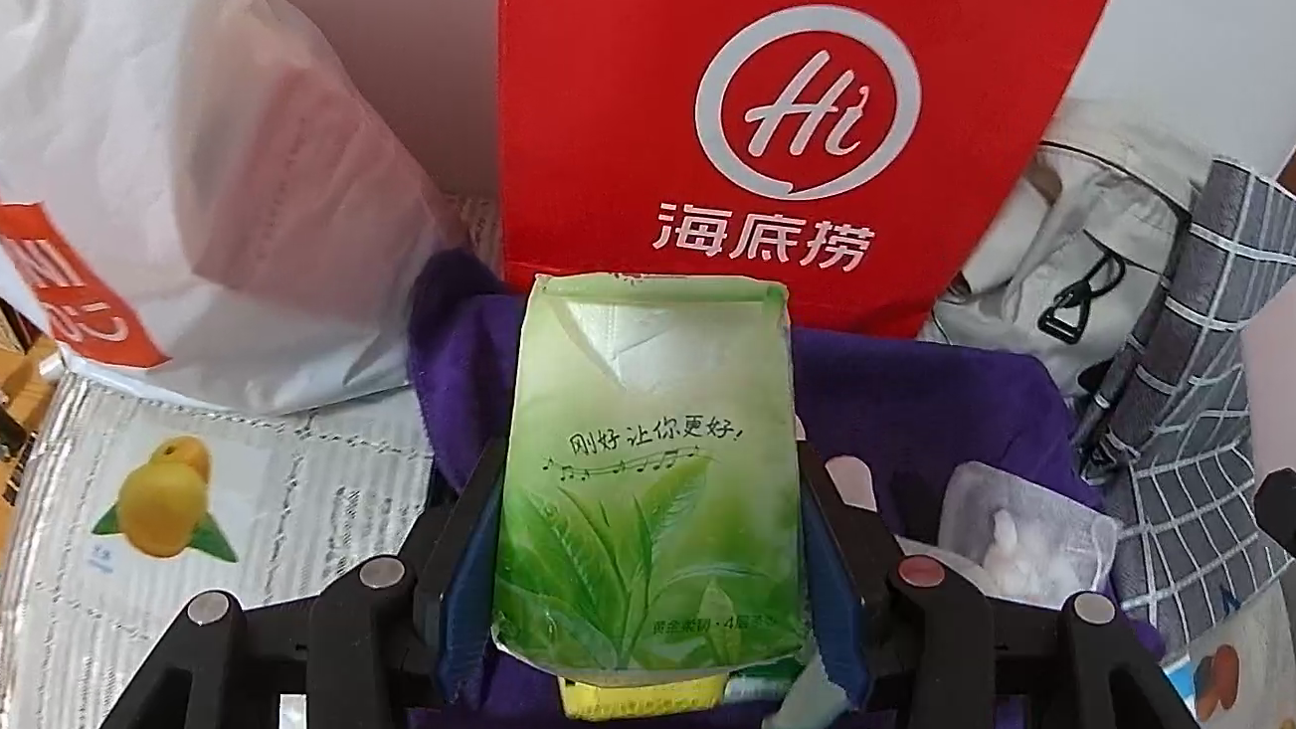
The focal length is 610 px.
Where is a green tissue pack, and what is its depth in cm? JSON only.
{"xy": [650, 553], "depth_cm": 9.5}
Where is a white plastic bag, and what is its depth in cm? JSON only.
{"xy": [209, 216], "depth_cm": 14.2}
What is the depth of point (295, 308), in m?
0.198
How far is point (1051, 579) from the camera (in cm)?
24.7
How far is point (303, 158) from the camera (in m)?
0.180
